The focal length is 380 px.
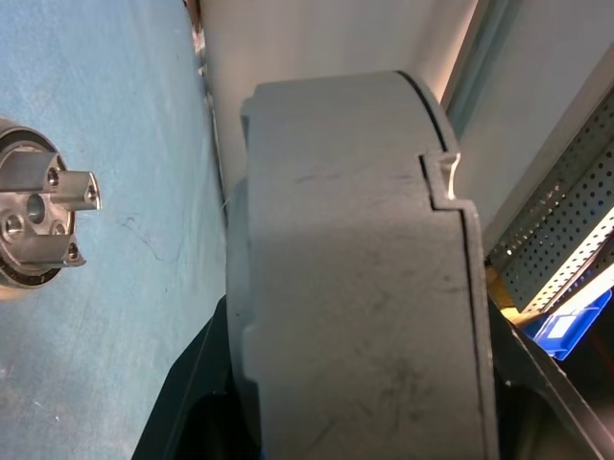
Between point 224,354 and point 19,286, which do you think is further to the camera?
point 19,286

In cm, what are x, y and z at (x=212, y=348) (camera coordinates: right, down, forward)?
(-1.9, 2.2, 7.4)

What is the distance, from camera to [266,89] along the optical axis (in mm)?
79

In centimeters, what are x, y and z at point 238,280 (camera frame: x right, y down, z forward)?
(-1.2, 0.8, 6.7)

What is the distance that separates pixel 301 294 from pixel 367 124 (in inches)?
1.35

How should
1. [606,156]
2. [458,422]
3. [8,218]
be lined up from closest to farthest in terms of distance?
[458,422]
[8,218]
[606,156]

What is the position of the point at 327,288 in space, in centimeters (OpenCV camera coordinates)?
(0.3, 0.9, 6.2)

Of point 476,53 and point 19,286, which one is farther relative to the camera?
point 476,53

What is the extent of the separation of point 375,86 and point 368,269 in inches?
1.52

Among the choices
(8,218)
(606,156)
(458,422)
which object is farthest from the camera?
(606,156)

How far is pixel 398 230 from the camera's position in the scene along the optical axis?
62 mm

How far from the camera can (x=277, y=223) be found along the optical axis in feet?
0.207

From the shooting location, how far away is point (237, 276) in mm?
67

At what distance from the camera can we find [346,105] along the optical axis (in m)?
0.073

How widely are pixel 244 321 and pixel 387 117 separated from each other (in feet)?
0.150

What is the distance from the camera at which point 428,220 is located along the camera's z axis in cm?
6.2

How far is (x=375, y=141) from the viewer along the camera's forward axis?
0.068m

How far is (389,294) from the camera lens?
61mm

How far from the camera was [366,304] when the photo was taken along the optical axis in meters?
0.061

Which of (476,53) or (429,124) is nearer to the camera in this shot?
(429,124)

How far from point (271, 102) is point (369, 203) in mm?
31
